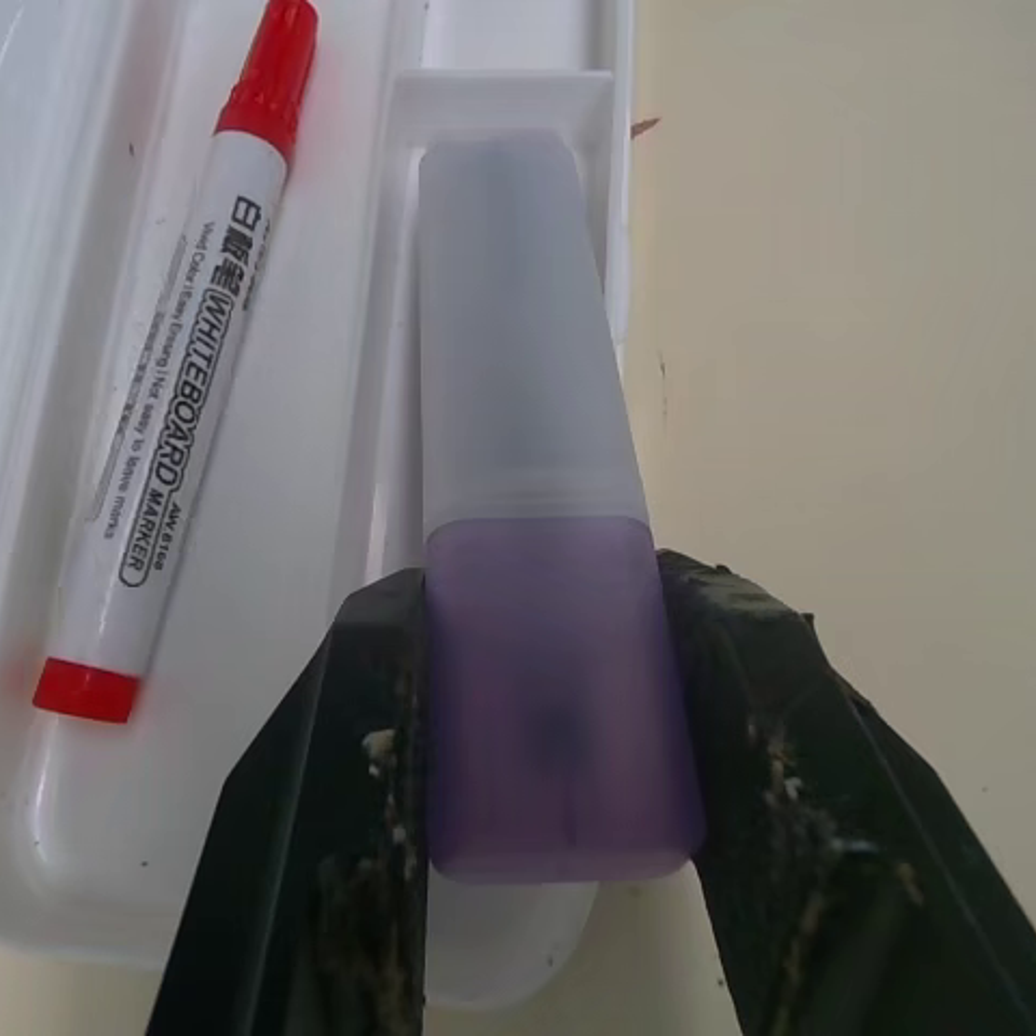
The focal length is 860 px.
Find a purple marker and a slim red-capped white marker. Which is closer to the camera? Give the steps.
Purple marker: at (562, 756), depth ≈ 7.9 cm
Slim red-capped white marker: at (124, 560), depth ≈ 13.0 cm
Comparison: 7.9 < 13.0
Closer: purple marker
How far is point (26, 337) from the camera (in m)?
0.135
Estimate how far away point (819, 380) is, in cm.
13.8
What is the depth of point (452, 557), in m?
0.092
